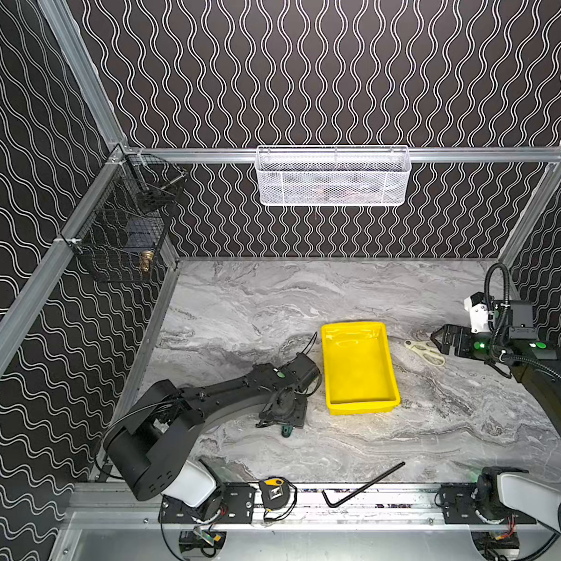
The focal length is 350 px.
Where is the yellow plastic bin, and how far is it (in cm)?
(360, 373), 94.0 cm
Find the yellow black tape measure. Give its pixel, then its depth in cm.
(275, 490), 75.0 cm
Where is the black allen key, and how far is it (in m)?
(370, 482), 0.783 m
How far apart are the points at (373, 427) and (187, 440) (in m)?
0.539
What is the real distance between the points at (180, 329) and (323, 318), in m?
0.432
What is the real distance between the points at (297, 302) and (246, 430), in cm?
41.8
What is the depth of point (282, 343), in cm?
101.9
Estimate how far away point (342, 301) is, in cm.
111.8
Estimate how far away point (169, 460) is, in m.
0.435
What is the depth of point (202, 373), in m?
0.960
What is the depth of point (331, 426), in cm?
86.9
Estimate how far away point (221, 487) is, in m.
0.661
